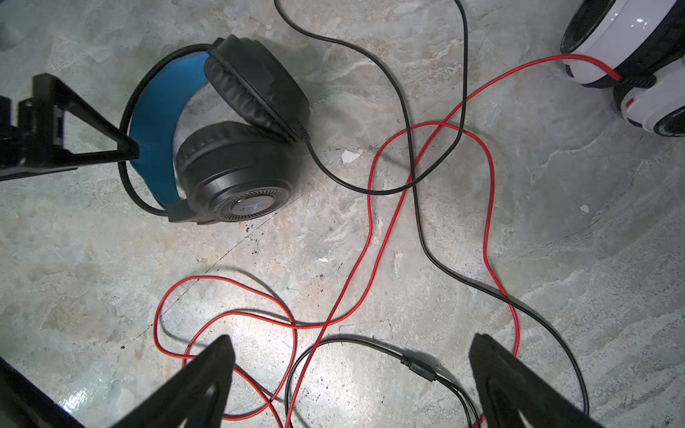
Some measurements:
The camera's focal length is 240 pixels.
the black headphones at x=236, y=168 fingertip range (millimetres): 162
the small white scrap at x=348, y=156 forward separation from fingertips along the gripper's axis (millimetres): 210
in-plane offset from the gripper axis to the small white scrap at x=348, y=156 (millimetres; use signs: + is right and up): -1, 15
